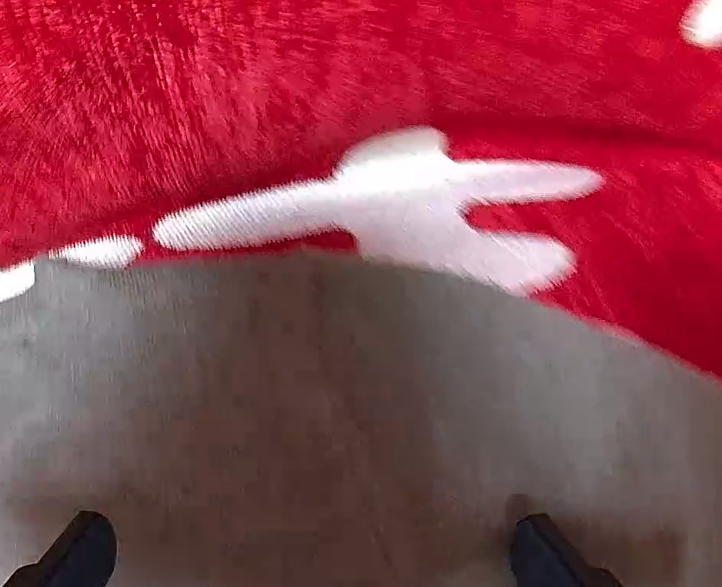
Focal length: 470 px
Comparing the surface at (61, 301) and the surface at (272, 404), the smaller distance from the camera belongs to the surface at (272, 404).
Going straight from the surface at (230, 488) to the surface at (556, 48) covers 12.9 centimeters.
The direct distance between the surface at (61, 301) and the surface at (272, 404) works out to 8.4 centimeters.
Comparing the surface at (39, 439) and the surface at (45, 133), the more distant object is the surface at (39, 439).
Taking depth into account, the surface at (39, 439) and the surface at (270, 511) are 7.3 centimeters apart.
